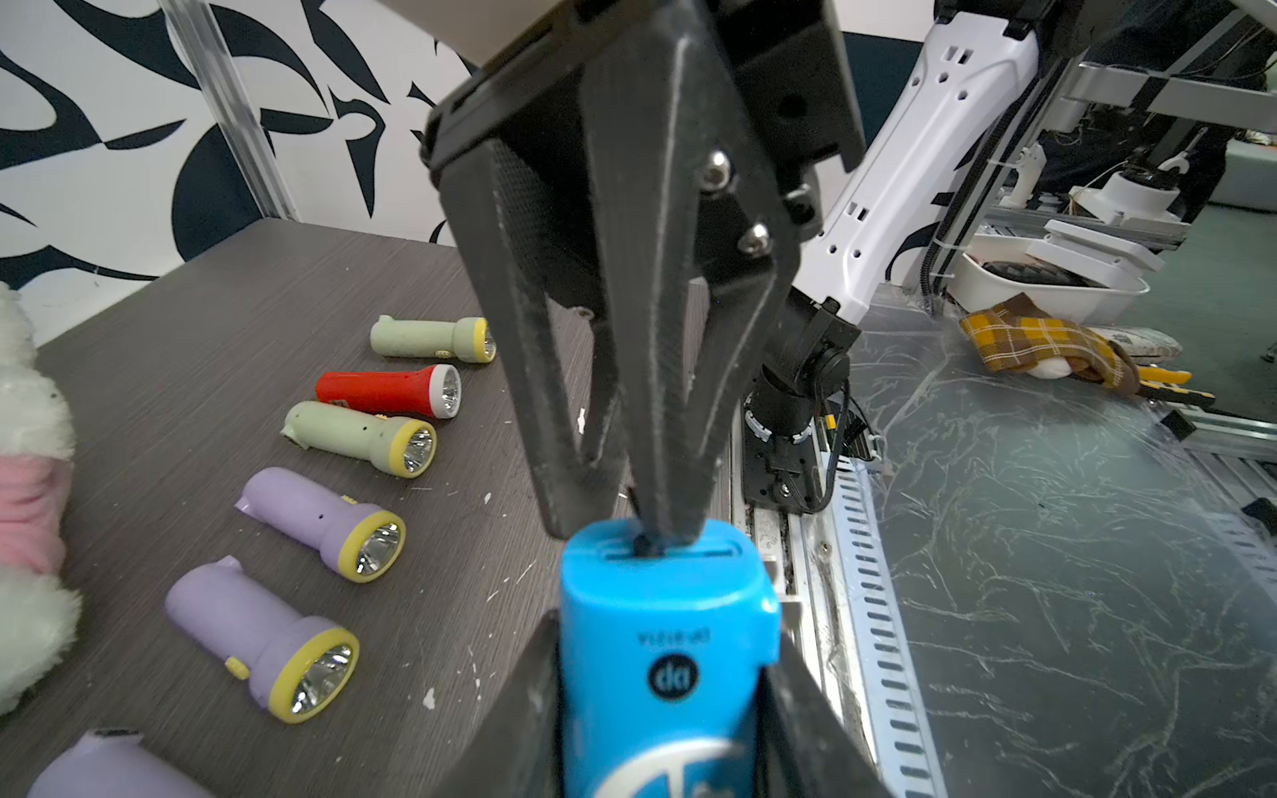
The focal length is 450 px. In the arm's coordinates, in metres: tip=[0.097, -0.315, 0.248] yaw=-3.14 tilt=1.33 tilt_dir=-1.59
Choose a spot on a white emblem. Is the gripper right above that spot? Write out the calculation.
White emblem: pixel (665, 766)
Going straight down, the gripper lands at: (651, 635)
Offset right in the picture ≈ 0.001 m
Offset up in the picture ≈ -0.023 m
Picture right, in the arm's axes = (cos(yaw), sin(yaw)) = (cos(-3.14), sin(-3.14)) = (-1.000, -0.002)
Picture up, in the arm's axes = (-sin(yaw), cos(yaw)) = (0.002, -1.000)
Move = offset right × picture right + offset up × picture up = 0.001 × (-1.000, -0.002) + (-0.023) × (0.002, -1.000) = (-0.001, 0.023) m
Goal = tip + move = (0.097, -0.315) + (-0.001, 0.023) = (0.096, -0.292) m
Distance to move = √((-0.001)² + 0.023²) = 0.023 m
Lined up (within 0.02 m)? 0.023 ≥ 0.02, so no
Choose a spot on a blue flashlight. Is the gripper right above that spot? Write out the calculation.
Blue flashlight: pixel (664, 622)
Going straight down, the gripper lands at: (651, 635)
Offset right in the picture ≈ 0.000 m
Offset up in the picture ≈ -0.010 m, ignoring height (the point only appears above the landing spot because of the viewpoint)
Picture right, in the arm's axes = (cos(yaw), sin(yaw)) = (cos(-3.14), sin(-3.14)) = (-1.000, -0.002)
Picture up, in the arm's axes = (-sin(yaw), cos(yaw)) = (0.002, -1.000)
Move = offset right × picture right + offset up × picture up = 0.000 × (-1.000, -0.002) + (-0.010) × (0.002, -1.000) = (0.000, 0.010) m
Goal = tip + move = (0.097, -0.315) + (0.000, 0.010) = (0.097, -0.305) m
Distance to move = √(0.000² + 0.010²) = 0.010 m
Lined up (within 0.02 m)? 0.010 < 0.02, so yes
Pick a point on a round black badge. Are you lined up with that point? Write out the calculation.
Round black badge: pixel (674, 677)
Going straight down, the gripper lands at: (651, 635)
Offset right in the picture ≈ 0.002 m
Offset up in the picture ≈ -0.015 m
Picture right, in the arm's axes = (cos(yaw), sin(yaw)) = (cos(-3.14), sin(-3.14)) = (-1.000, -0.002)
Picture up, in the arm's axes = (-sin(yaw), cos(yaw)) = (0.002, -1.000)
Move = offset right × picture right + offset up × picture up = 0.002 × (-1.000, -0.002) + (-0.015) × (0.002, -1.000) = (-0.002, 0.015) m
Goal = tip + move = (0.097, -0.315) + (-0.002, 0.015) = (0.095, -0.300) m
Distance to move = √((-0.002)² + 0.015²) = 0.015 m
Lined up (within 0.02 m)? 0.015 < 0.02, so yes
